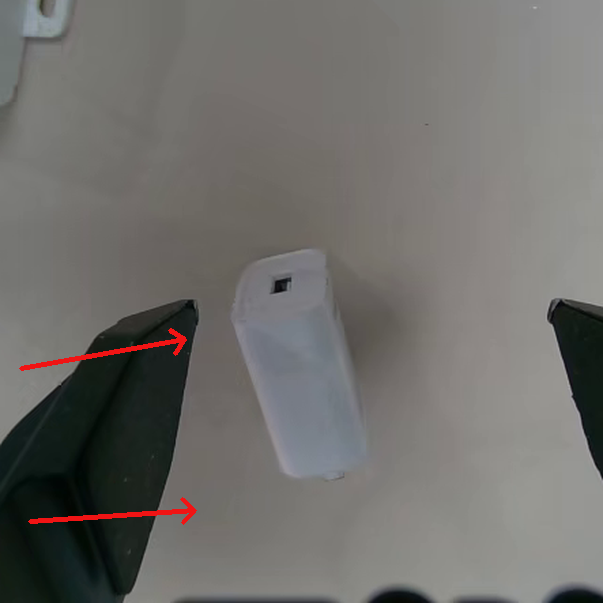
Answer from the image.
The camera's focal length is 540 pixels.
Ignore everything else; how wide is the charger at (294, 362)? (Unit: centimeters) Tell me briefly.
Best guess: 2 centimeters.
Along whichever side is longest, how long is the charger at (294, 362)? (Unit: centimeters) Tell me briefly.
Around 6 centimeters, longest side.
